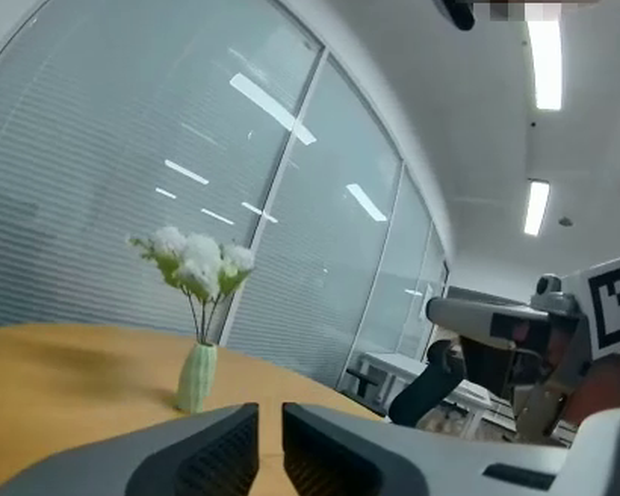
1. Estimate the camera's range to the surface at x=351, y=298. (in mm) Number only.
1462
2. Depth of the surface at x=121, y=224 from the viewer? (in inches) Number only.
21.3
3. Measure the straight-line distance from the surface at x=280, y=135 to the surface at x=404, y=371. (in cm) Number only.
160.5
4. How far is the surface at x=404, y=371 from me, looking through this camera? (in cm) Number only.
141.4
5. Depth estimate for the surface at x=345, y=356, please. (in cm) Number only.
152.8
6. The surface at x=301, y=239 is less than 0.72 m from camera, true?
no
